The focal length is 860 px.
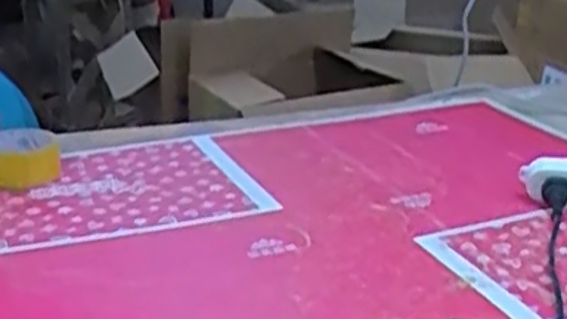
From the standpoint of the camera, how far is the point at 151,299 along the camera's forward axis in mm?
851

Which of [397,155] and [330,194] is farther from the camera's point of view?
[397,155]

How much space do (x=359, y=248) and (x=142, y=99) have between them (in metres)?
1.129

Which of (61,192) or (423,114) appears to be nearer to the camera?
(61,192)

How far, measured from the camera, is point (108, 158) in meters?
1.168

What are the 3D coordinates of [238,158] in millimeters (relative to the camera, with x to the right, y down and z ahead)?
(-64, -1, 1218)

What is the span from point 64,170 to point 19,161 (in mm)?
61

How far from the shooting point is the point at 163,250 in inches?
37.69

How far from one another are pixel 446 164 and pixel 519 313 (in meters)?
0.371

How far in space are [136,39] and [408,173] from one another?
1117mm

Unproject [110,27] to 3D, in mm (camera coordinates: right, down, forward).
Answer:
(-532, -404, 2632)

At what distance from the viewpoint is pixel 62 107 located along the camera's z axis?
281.0 centimetres

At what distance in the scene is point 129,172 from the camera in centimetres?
114.6

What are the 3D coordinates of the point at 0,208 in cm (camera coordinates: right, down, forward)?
(-34.6, 6.0, 103.8)

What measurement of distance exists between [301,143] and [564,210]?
39.2cm

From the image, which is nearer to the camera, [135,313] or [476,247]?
[135,313]

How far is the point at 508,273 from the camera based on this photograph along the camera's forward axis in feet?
3.061

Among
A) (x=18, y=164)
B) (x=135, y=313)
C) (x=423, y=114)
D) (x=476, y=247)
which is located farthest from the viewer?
(x=423, y=114)

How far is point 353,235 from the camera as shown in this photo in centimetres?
100.0

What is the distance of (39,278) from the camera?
0.897 m

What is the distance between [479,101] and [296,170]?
457mm

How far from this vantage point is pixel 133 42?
2.084m

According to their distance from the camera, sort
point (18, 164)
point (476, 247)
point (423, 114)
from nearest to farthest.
point (476, 247) < point (18, 164) < point (423, 114)
